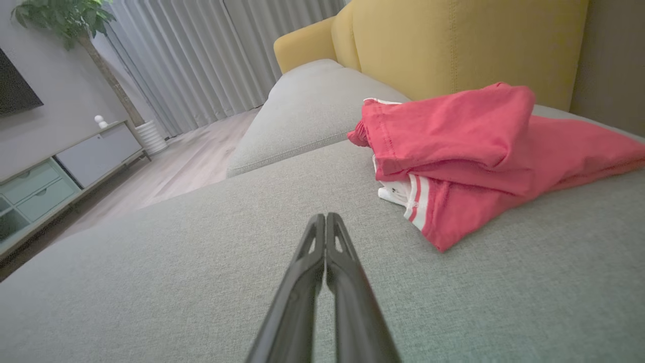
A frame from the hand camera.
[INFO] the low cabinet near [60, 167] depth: 1.8 m
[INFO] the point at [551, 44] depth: 0.5 m
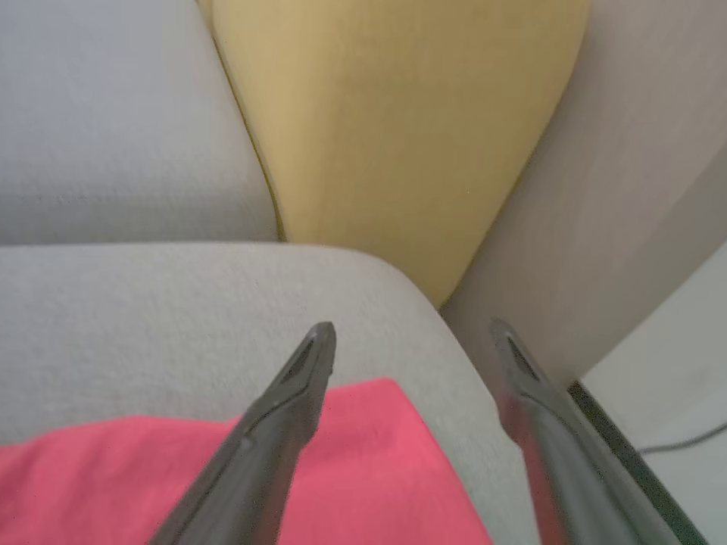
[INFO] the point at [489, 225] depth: 0.6 m
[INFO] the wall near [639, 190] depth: 0.4 m
